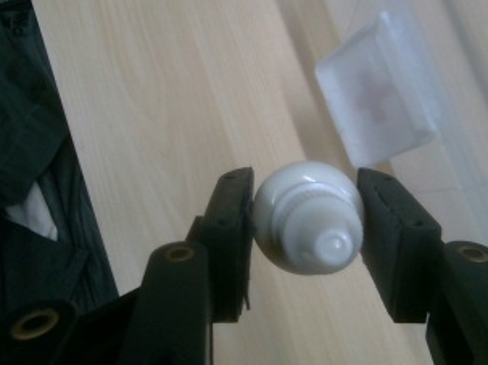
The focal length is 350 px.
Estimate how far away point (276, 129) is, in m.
0.255
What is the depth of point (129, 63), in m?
0.258
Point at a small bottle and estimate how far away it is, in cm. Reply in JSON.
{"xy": [308, 209], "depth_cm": 8.0}
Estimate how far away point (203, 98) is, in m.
0.256
